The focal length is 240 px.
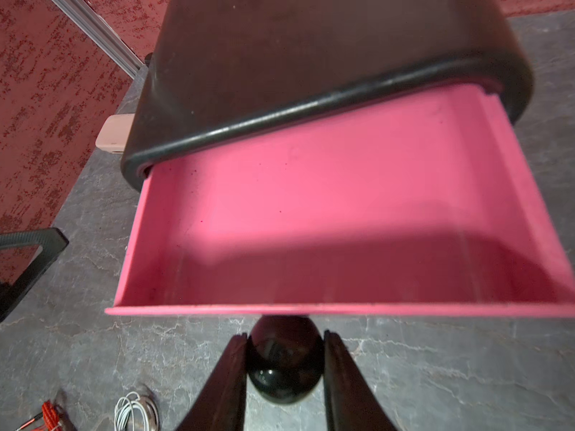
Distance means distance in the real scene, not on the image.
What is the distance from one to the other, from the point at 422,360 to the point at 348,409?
17.9 cm

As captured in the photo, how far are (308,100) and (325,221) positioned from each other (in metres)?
0.058

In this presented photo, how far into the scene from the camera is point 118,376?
296 millimetres

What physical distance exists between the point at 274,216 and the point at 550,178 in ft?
0.814

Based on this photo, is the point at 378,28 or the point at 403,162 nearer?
the point at 378,28

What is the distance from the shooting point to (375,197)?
0.400 feet

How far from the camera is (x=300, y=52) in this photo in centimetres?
10.2

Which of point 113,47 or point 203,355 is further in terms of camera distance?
point 113,47

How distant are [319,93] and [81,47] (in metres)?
0.687

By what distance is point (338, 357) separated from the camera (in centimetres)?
8.1

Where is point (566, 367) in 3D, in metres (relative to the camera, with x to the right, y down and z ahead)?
(0.194, 0.098, 0.175)

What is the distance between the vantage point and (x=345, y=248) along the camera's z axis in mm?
121

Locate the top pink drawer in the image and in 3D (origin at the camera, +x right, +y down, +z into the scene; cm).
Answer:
(316, 208), at (1.5, -0.4, 13.1)

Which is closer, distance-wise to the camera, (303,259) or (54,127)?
(303,259)

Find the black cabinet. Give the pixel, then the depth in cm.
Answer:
(316,56), 9.8 cm

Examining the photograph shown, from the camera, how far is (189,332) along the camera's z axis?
28.3 centimetres

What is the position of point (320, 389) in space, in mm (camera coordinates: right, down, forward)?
(29, 144, 220)

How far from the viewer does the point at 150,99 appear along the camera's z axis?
13.2cm

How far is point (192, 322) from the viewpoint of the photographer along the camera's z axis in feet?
0.939
